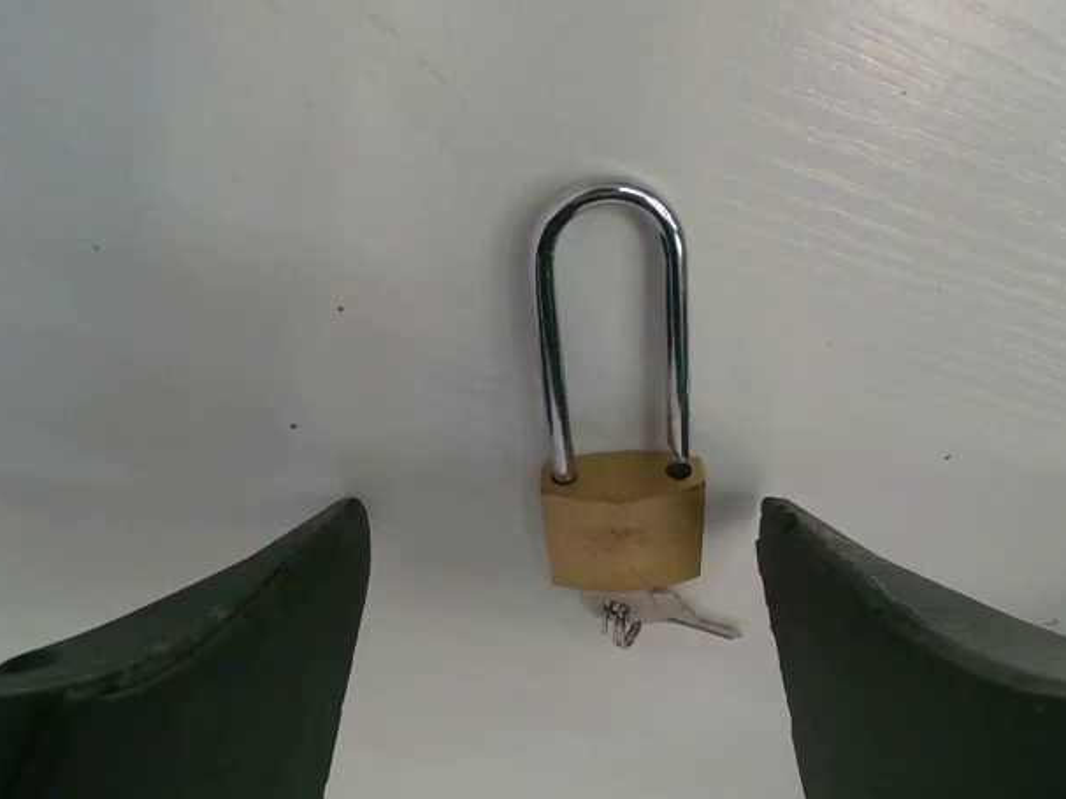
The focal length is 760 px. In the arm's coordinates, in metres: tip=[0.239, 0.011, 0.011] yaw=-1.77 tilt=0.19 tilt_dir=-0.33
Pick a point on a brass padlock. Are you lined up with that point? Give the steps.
Brass padlock: at (622, 496)
Going straight down, the gripper lands at: (564, 514)
Offset right in the picture ~ 0.011 m
Offset up in the picture ~ 0.011 m
Picture right, in the arm's axes = (cos(yaw), sin(yaw)) = (cos(-1.77), sin(-1.77)) = (-0.198, -0.980)
Picture up, in the arm's axes = (-sin(yaw), cos(yaw)) = (0.980, -0.198)
Move = offset right * picture right + offset up * picture up = 0.011 * (-0.198, -0.980) + 0.011 * (0.980, -0.198) = (0.009, -0.013) m
New position = tip + move = (0.239, 0.011) + (0.009, -0.013) = (0.248, -0.002) m
Length of the move = sqrt(0.009**2 + (-0.013)**2) = 0.016 m
Lined up (within 0.02 m)? 0.016 < 0.02, so yes
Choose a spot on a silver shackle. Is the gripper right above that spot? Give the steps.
Silver shackle: at (617, 192)
Going straight down, the gripper lands at: (564, 514)
Offset right in the picture ~ 0.008 m
Offset up in the picture ~ 0.065 m
Picture right, in the arm's axes = (cos(yaw), sin(yaw)) = (cos(-1.77), sin(-1.77)) = (-0.198, -0.980)
Picture up, in the arm's axes = (-sin(yaw), cos(yaw)) = (0.980, -0.198)
Move = offset right * picture right + offset up * picture up = 0.008 * (-0.198, -0.980) + 0.065 * (0.980, -0.198) = (0.062, -0.021) m
New position = tip + move = (0.239, 0.011) + (0.062, -0.021) = (0.301, -0.010) m
Length of the move = sqrt(0.062**2 + (-0.021)**2) = 0.065 m
Lined up (within 0.02 m)? 0.065 >= 0.02, so no
